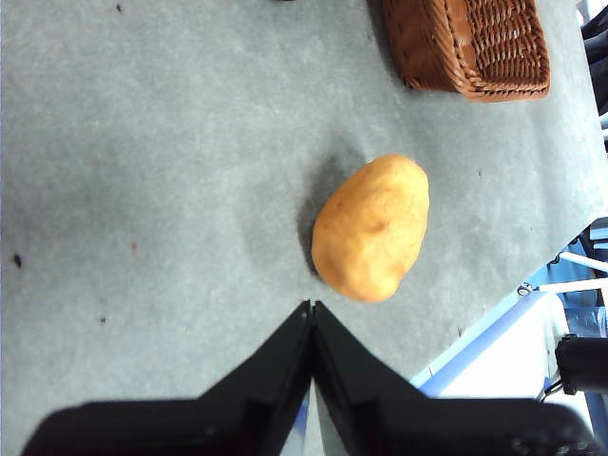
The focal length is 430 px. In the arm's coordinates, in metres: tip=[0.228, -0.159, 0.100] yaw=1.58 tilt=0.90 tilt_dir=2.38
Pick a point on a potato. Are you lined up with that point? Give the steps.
Potato: pixel (371, 228)
Where the gripper would land if it went straight down: (179, 323)
Error right in the picture ~ 0.082 m
Error up in the picture ~ 0.049 m
Picture right, in the arm's axes = (cos(yaw), sin(yaw)) = (cos(1.58), sin(1.58)) = (-0.009, 1.000)
Picture up, in the arm's axes = (-sin(yaw), cos(yaw)) = (-1.000, -0.009)
Move = error right * picture right + error up * picture up = 0.082 * (-0.009, 1.000) + 0.049 * (-1.000, -0.009) = (-0.050, 0.082) m
Goal = tip + move = (0.228, -0.159) + (-0.050, 0.082) = (0.178, -0.077) m
Length of the move = sqrt((-0.050)**2 + 0.082**2) = 0.096 m
Lined up (within 0.02 m)? 0.096 >= 0.02, so no
